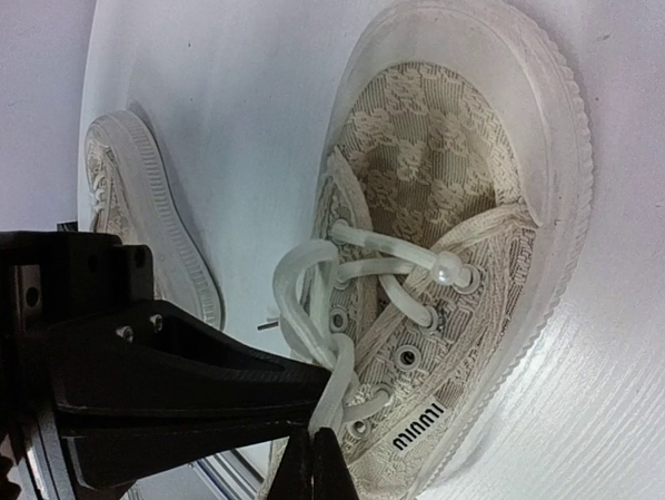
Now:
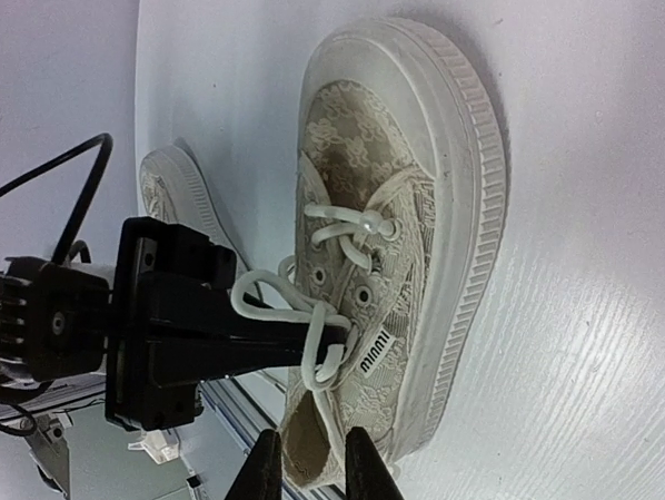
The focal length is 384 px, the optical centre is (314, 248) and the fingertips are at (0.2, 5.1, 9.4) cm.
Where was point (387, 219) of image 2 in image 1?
[465, 266]
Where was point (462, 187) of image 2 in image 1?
[564, 239]
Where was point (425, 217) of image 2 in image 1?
[516, 272]
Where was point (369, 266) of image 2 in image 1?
[432, 325]
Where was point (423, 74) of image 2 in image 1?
[549, 84]
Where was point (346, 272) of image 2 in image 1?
[386, 324]
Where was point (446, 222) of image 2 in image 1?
[539, 279]
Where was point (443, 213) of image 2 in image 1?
[540, 270]
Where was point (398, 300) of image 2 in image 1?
[459, 367]
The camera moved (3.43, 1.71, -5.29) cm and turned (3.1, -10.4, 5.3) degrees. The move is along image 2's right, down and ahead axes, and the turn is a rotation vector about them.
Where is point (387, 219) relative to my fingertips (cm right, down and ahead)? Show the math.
Match in image 1: (465, 266)
Lens distortion: small
Without the rotation = (465, 266) rotated by (-3.1, 10.4, -5.3) degrees = (555, 271)
Disparity in x = 555 - 387 = 168 px
Pixels from centre = 555 - 314 = 241 px
Depth = (focal length × move right - pixels from centre × move ahead) / disparity = (384 × 3.43 - 241 × (-5.29)) / 168 = (1317.12 - (-1274.89)) / 168 = 2592.01 / 168 = 15.4 cm
Right of the camera = (x - centre x) × depth / focal length = (387 - 314) × 15.4 / 384 = 2.9 cm
Down from the camera = (y - centre y) × depth / focal length = (219 - 248) × 15.4 / 384 = -1.2 cm
From the fingertips = (right, down, depth) - fingertips = (2.9, -1.2, 15.4) - (0.2, 5.1, 9.4) = (2.7, -6.3, 6.0) cm
Between the fingers? no
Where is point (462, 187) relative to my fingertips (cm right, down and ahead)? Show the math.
Match in image 1: (564, 239)
Lens distortion: too large to triangulate
Estimated depth ≈ 13.5 cm
Right of the camera ≈ 5.5 cm
Down from the camera ≈ -2.3 cm
From the fingertips = (right, down, depth) - fingertips = (5.5, -2.3, 13.5) - (0.2, 5.1, 9.4) = (5.3, -7.4, 4.1) cm
Between the fingers? no
